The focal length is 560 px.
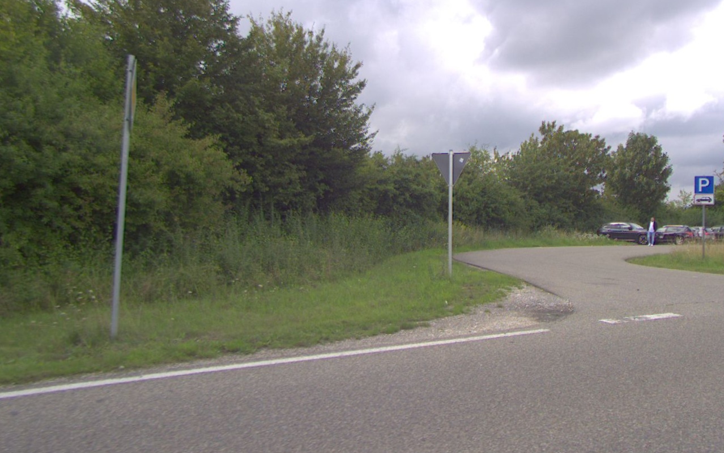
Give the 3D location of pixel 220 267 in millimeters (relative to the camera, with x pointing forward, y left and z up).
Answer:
(11415, 2829, -798)

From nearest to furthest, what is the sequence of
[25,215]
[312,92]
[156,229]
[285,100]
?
[25,215]
[156,229]
[285,100]
[312,92]

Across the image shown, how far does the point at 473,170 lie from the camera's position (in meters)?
34.3

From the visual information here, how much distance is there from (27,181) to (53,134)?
1.22 meters

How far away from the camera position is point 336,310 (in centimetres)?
817

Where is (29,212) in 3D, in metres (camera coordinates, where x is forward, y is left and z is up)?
(9.75, 5.60, 0.23)

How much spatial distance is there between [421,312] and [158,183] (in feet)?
21.1

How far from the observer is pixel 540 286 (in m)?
10.6

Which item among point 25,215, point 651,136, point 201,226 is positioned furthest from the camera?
point 651,136

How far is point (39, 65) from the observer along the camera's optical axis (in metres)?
10.8

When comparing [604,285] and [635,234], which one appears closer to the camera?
[604,285]

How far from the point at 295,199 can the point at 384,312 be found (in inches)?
456

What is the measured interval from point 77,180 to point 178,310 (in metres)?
3.17

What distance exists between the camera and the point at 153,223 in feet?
37.8

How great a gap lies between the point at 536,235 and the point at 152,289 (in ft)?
89.1

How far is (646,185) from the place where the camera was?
183 feet

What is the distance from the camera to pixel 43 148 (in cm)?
923

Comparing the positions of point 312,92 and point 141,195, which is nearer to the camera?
point 141,195

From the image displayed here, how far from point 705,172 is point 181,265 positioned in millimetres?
16828

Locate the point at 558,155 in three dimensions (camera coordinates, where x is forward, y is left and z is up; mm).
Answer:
(43610, -15718, 5481)

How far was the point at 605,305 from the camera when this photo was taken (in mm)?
8241

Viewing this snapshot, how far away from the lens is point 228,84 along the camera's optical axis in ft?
56.9

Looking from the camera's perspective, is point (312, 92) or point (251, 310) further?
point (312, 92)
